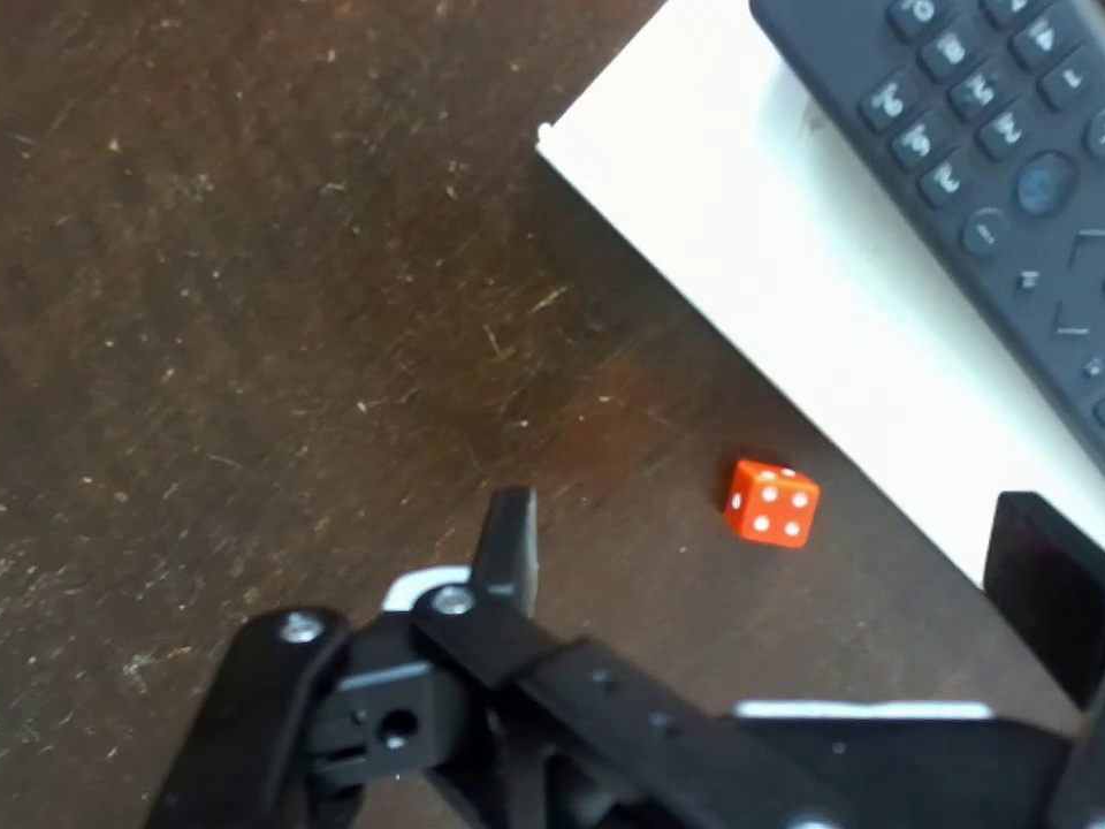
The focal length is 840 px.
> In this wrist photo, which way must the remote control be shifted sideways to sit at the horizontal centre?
left
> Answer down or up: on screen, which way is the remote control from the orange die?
up
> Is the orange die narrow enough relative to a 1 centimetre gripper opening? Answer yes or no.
no
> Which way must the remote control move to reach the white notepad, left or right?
left
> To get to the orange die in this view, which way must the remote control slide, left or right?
left
